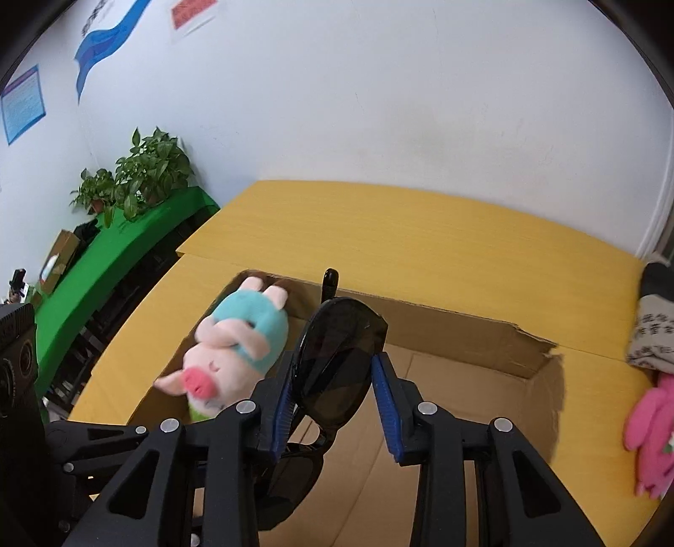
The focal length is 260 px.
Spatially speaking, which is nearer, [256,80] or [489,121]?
[489,121]

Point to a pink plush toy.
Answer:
[649, 428]

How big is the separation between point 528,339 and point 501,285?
18.0cm

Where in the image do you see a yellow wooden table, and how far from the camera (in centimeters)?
[400, 235], 50.8 centimeters

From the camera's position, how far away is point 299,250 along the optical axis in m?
0.518

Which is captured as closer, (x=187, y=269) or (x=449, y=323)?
(x=449, y=323)

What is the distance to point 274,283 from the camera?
0.341 meters

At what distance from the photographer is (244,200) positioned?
74.0 cm

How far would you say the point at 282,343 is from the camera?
1.043ft

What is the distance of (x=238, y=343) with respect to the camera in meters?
0.266

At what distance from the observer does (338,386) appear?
0.334 ft

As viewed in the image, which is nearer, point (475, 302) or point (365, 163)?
point (475, 302)

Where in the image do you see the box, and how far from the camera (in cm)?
(463, 378), 28.5 cm

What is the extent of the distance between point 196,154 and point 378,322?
1090mm

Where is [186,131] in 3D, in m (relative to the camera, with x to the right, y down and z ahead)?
(-0.589, -0.637, 0.768)

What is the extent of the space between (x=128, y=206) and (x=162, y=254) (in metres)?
0.332

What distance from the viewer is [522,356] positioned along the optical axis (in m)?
0.246

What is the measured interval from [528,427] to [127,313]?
137.1cm

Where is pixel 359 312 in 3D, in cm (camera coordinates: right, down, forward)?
(1.1, 0.9, 10.9)

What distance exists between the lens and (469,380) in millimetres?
281
